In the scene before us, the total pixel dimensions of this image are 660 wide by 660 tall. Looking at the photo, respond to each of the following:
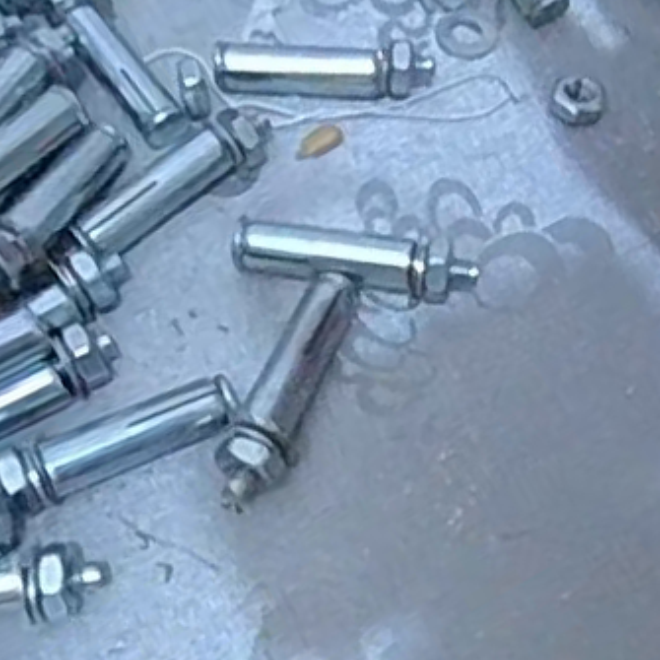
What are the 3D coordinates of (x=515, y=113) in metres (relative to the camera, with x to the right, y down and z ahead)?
(0.048, -0.056, 0.289)

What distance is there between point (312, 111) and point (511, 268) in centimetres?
6.6

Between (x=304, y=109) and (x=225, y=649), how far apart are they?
13.4 centimetres

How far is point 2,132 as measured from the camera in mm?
263

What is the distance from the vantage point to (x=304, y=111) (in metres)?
0.286

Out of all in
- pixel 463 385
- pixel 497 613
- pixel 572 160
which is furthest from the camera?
pixel 572 160

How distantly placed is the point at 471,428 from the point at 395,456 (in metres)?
0.018

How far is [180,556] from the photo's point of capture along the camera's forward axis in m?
0.235

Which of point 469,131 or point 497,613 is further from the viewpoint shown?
point 469,131

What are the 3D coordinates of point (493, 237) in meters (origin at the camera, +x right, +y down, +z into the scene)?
(0.040, -0.023, 0.273)

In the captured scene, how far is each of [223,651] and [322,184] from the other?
0.114 m

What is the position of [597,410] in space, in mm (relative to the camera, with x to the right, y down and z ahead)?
(61, 18, 252)

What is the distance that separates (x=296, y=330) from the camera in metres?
0.246

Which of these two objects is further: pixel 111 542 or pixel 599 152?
pixel 599 152

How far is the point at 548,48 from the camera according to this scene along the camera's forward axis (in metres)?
0.299

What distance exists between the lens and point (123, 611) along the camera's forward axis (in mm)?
230

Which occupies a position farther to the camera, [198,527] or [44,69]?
[44,69]

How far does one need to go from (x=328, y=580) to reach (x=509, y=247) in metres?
0.093

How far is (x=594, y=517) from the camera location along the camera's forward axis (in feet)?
0.790

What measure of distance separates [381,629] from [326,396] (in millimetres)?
52

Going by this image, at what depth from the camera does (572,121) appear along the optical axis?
0.947ft

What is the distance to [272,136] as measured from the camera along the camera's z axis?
0.283m

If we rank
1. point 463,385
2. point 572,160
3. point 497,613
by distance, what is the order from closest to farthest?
point 497,613
point 463,385
point 572,160
